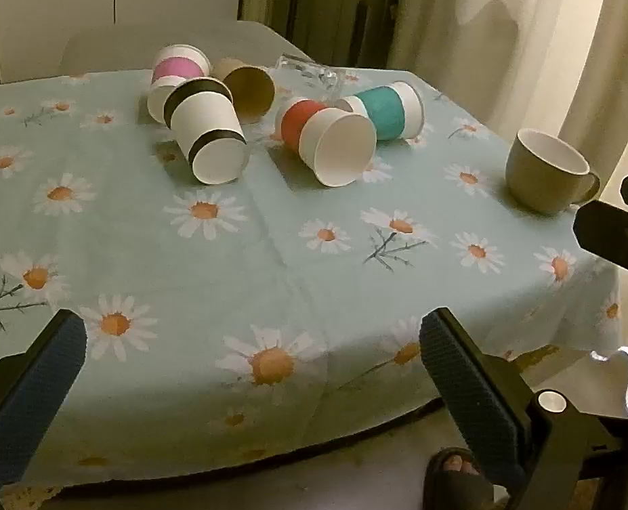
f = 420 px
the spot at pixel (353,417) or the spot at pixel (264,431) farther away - the spot at pixel (353,417)
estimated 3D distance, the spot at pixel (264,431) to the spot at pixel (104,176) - 26 cm
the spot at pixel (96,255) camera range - 28 cm
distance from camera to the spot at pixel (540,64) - 86 cm
